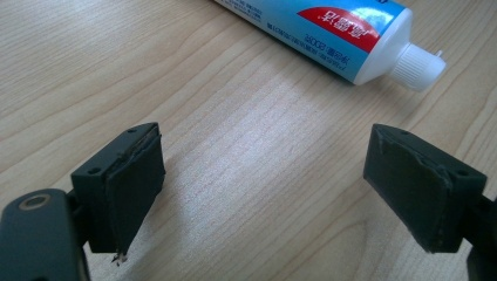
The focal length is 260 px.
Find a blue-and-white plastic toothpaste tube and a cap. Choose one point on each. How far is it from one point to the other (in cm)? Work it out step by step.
Blue-and-white plastic toothpaste tube: pixel (351, 33), depth: about 10.9 cm
Cap: pixel (420, 66), depth: about 10.9 cm
Difference across the image: about 3.3 cm
Depth difference = 10.9 - 10.9 = 0.0 cm
Total distance = sqrt(difference across the image^2 + depth difference^2) = sqrt(3.3^2 + 0.0^2) = 3.3 cm
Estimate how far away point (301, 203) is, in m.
0.107
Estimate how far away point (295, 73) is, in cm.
13.5
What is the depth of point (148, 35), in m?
0.140
